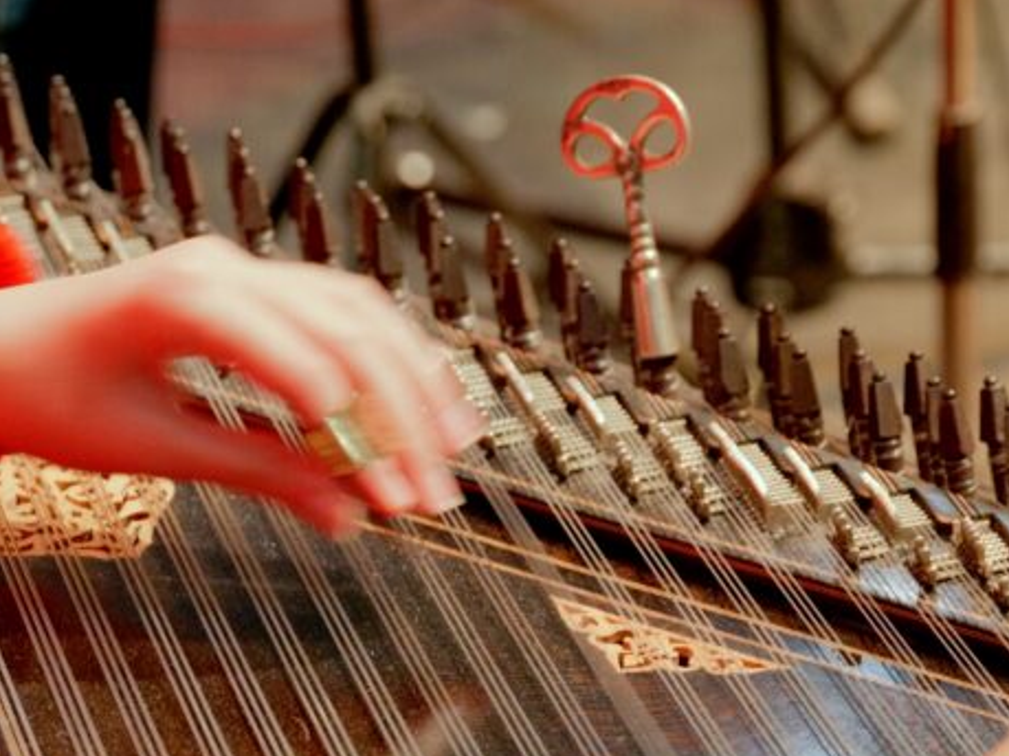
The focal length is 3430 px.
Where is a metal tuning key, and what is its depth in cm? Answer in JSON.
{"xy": [636, 218], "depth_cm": 110.5}
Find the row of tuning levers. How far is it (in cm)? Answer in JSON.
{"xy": [642, 416], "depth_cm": 108.4}
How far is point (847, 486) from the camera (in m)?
1.051
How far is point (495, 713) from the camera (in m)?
0.958
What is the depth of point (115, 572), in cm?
102.9
